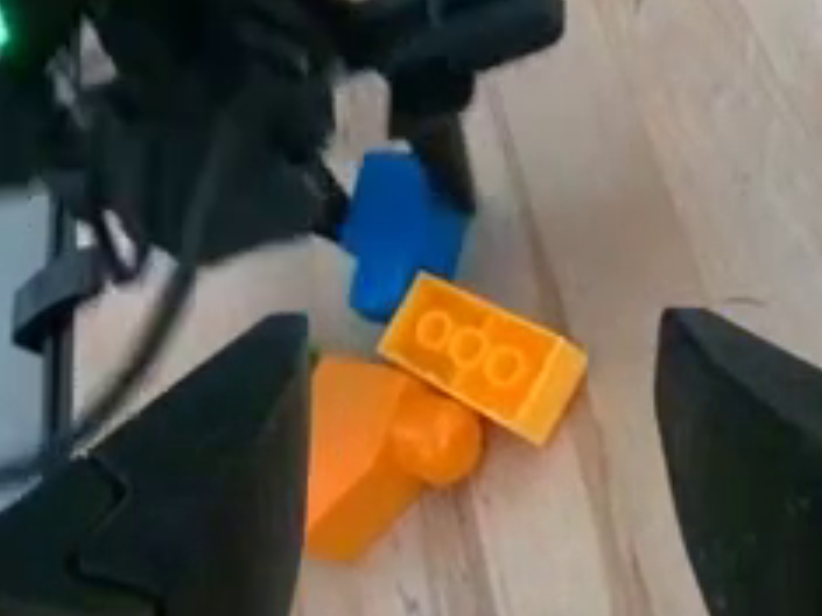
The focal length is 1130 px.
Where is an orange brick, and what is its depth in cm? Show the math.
Location: (477, 348)
Edges: (403, 307), (570, 403)
Span in the image = √((570 - 403)² + (403 - 307)²) = 193 px
Actual span ≈ 6.4 cm
Distance from the camera = focal length × actual span / span in the image = 1130 × 6.4 / 193 = 37.5 cm
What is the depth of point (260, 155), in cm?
29.2
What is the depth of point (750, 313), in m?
0.336
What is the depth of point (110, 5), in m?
0.302
